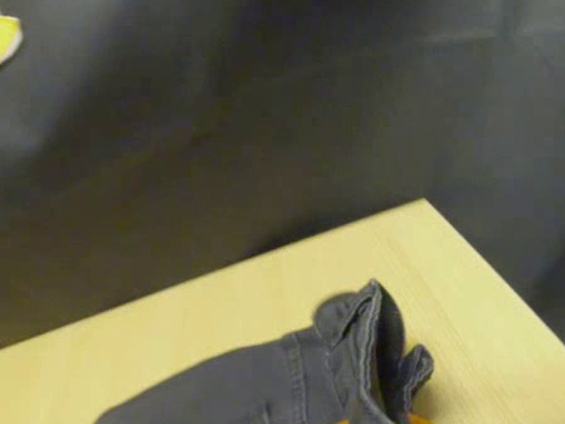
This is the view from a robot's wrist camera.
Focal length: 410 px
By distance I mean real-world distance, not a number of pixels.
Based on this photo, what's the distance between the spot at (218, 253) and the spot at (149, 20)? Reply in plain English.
Estimated: 28.2 centimeters.
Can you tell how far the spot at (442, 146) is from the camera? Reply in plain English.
It's about 40.7 centimeters away.
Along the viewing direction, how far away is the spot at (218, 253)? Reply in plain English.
Estimated at 43.8 centimeters.
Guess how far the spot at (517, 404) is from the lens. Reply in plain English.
Around 19.8 centimeters.
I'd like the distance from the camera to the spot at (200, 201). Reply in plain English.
Somewhere near 40.7 centimeters.
